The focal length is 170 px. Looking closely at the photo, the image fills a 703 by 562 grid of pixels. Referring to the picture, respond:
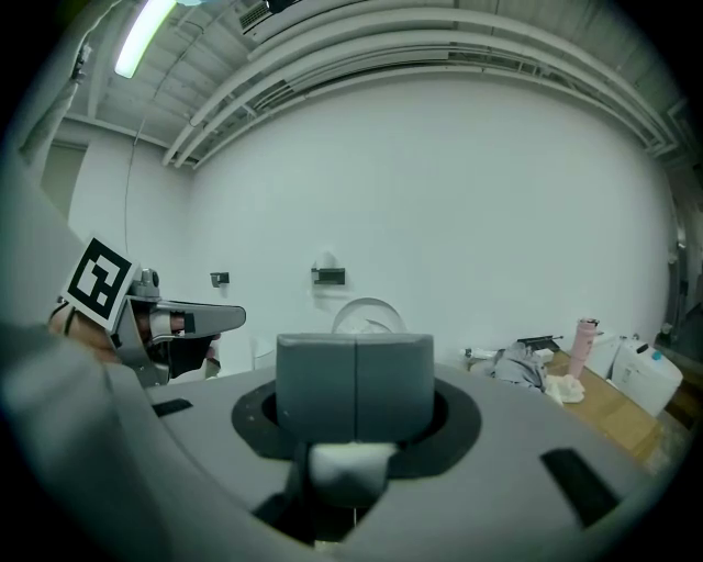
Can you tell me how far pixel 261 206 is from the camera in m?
1.18

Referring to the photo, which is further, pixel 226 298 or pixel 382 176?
pixel 226 298

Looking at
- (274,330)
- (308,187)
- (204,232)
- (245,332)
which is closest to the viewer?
(245,332)

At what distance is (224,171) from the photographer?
1391 mm

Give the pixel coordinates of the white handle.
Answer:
[348, 468]

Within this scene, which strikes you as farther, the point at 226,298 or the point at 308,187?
the point at 226,298

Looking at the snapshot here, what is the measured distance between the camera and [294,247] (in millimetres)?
1079

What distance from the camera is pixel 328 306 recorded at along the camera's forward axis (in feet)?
3.31

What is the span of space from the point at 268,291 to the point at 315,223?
62.6cm

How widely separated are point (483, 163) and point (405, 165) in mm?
456

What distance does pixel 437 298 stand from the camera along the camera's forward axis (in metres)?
0.80

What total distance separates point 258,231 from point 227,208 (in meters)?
0.60

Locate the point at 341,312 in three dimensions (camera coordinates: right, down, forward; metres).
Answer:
(-0.063, 0.169, 0.747)

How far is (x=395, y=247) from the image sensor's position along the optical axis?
868 millimetres

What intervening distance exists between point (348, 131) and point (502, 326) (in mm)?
1532

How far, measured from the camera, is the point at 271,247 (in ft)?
3.77

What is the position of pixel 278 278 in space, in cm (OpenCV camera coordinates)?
(-55.1, 1.9, 113.3)

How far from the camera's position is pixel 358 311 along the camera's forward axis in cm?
74.6
